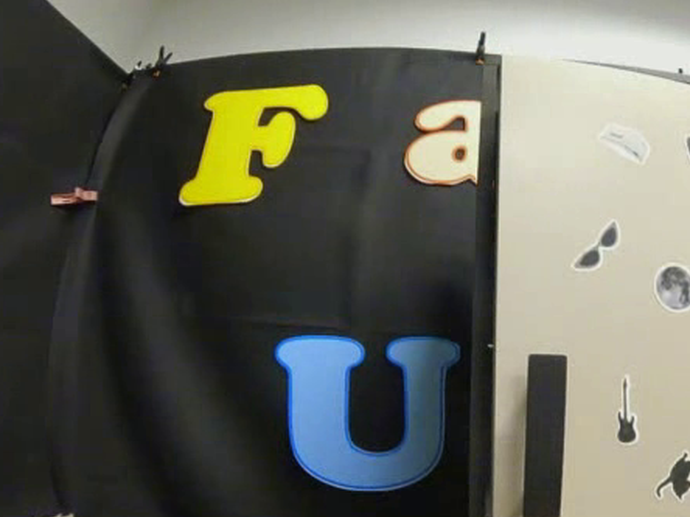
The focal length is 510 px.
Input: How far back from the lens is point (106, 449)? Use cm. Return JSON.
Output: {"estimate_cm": 84.5}
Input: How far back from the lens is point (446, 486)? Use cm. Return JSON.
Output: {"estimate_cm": 76.5}
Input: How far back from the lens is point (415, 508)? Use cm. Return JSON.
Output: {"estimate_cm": 76.6}
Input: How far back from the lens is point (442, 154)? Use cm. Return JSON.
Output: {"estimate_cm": 96.9}
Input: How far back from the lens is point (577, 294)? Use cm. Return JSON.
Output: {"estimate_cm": 36.5}
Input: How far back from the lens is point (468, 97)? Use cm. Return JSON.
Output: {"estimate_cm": 100.7}
